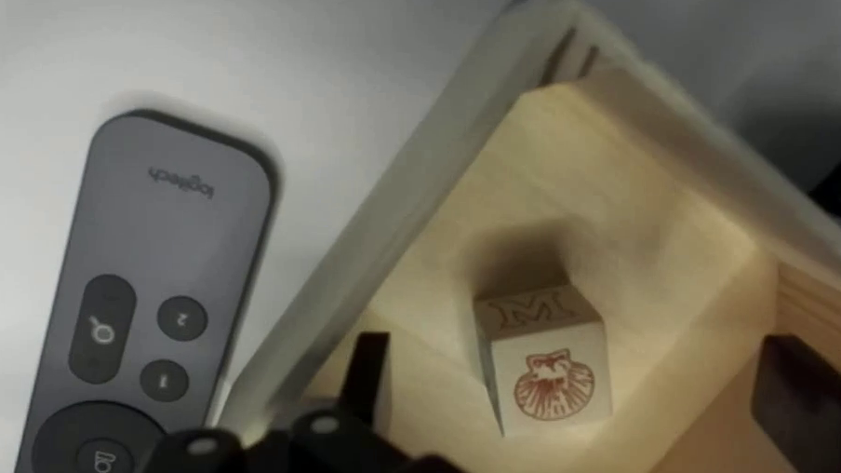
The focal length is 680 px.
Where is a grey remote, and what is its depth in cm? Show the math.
Pixel: (173, 201)
Edges: (49, 328), (221, 369)
Size in pixels = √((221 - 49)² + (369 - 328)²) = 177 px
Real size ≈ 4.6 cm
Distance from the camera = focal length × real size / size in pixels = 680 × 4.6 / 177 = 17.7 cm
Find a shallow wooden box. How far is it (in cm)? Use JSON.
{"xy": [567, 176], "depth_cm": 19.2}
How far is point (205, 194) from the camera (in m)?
0.177
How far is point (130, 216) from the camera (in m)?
0.177
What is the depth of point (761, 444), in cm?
19.5
